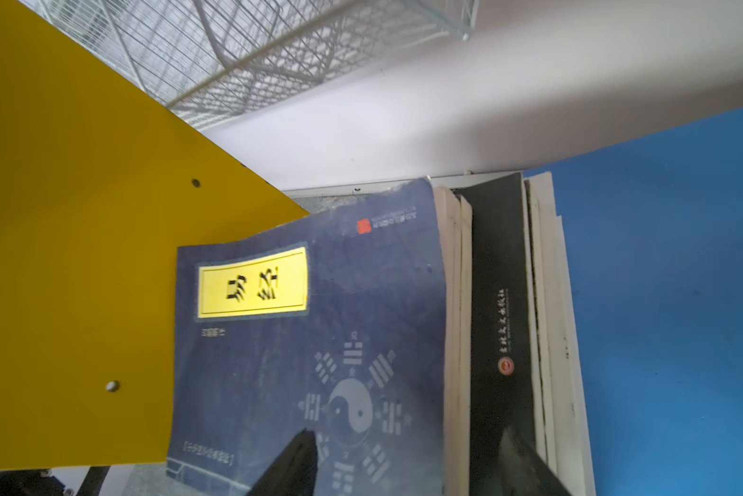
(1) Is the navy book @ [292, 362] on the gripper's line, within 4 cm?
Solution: nope
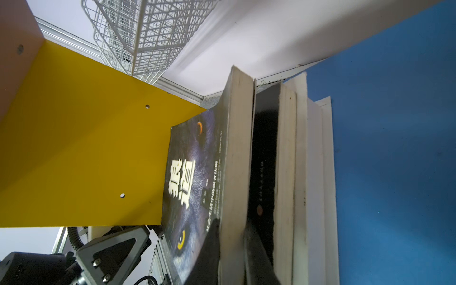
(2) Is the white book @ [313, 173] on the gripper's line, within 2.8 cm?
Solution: nope
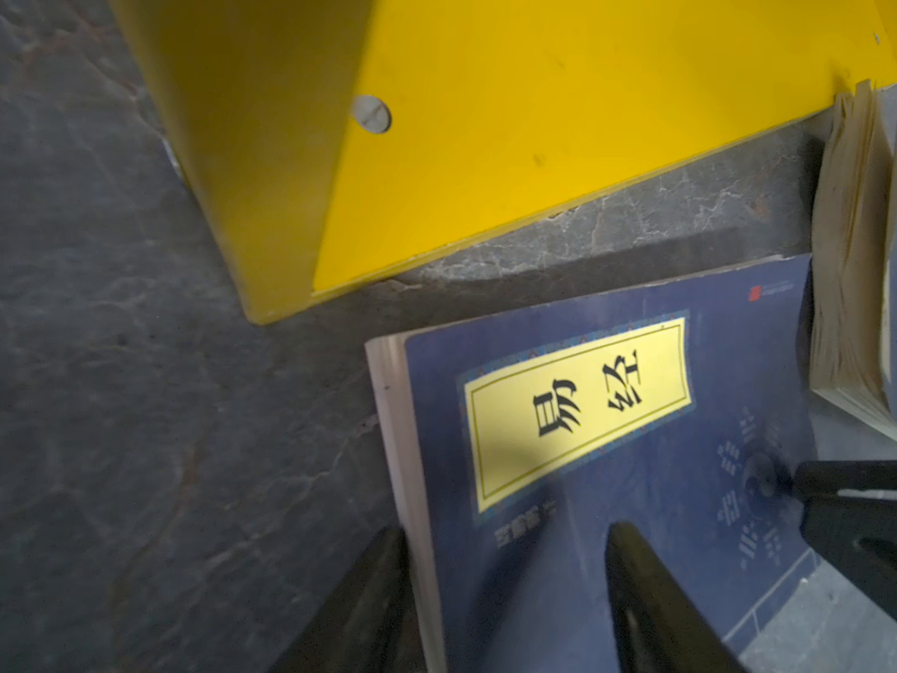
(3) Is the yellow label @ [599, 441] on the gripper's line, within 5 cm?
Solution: yep
